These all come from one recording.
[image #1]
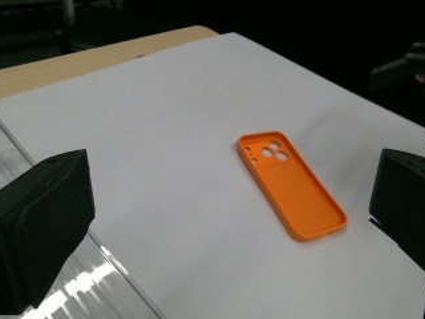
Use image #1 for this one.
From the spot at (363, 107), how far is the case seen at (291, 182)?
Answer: About 29.8 cm.
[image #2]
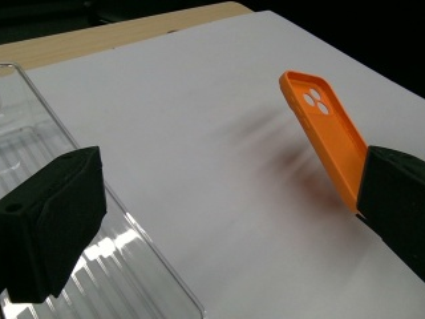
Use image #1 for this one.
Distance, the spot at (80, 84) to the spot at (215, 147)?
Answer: About 21.4 cm.
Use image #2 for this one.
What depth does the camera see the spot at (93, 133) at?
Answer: About 30.3 cm.
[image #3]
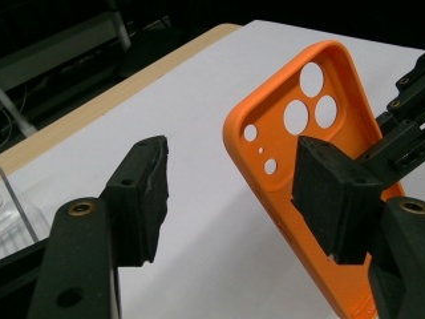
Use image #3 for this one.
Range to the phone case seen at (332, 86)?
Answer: About 14.4 cm.
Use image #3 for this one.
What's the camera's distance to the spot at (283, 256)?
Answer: About 26.0 cm.
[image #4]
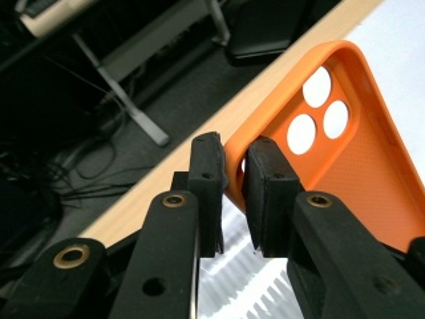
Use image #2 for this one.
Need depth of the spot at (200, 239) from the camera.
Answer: About 25.2 cm.
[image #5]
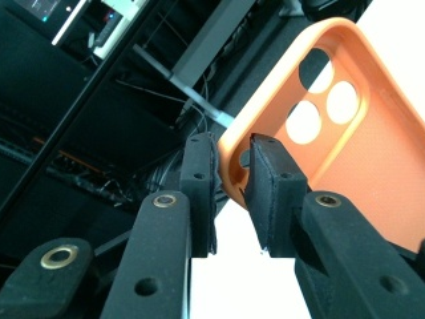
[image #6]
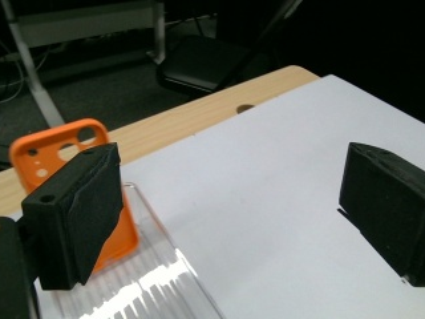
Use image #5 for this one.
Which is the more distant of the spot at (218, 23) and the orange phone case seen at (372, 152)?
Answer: The spot at (218, 23).
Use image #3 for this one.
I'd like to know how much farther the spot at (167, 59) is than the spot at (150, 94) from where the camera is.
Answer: About 12.2 cm.
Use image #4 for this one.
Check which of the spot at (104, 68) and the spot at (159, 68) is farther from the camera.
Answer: The spot at (159, 68).
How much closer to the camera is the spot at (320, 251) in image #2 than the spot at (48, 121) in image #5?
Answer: 121.3 cm.
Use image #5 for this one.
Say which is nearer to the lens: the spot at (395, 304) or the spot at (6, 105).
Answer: The spot at (395, 304).
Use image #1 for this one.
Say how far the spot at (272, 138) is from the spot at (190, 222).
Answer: About 18.2 cm.
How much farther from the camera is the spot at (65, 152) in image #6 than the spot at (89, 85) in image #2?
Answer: 8.5 cm.
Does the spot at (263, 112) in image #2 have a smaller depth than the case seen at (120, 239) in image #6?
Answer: No.
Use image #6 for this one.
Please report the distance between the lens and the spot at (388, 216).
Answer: About 8.1 cm.
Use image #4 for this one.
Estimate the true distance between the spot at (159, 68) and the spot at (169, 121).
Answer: About 61.4 cm.
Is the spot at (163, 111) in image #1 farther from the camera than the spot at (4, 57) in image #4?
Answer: No.
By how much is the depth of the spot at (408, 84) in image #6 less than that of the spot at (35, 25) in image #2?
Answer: 73.1 cm.
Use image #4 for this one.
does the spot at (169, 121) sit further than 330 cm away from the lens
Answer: No.
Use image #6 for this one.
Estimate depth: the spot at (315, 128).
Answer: About 51.0 cm.
